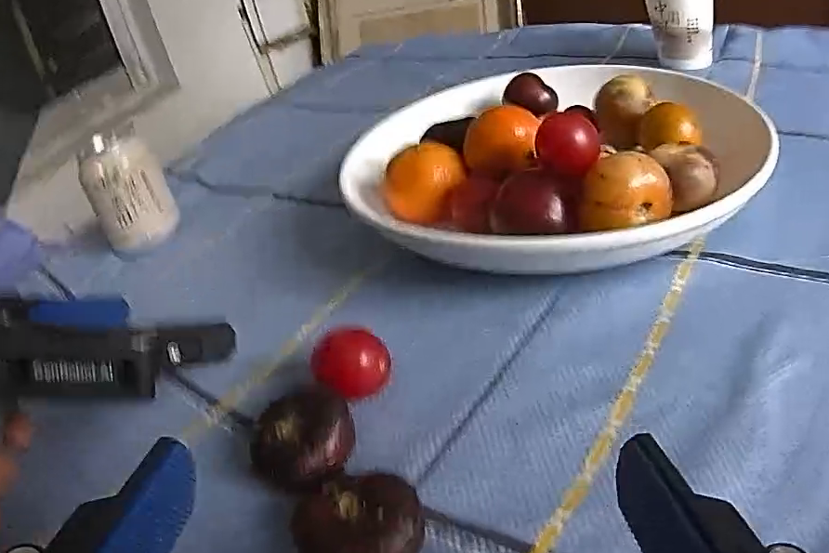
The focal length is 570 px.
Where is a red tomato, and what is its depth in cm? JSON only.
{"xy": [351, 362], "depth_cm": 22.1}
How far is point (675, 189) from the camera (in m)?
0.25
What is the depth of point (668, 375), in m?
0.20
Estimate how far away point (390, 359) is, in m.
0.23
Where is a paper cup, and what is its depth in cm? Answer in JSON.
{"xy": [679, 20], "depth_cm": 43.1}
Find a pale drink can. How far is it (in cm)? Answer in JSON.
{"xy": [128, 192], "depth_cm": 39.7}
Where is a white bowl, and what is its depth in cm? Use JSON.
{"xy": [554, 257], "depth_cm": 22.8}
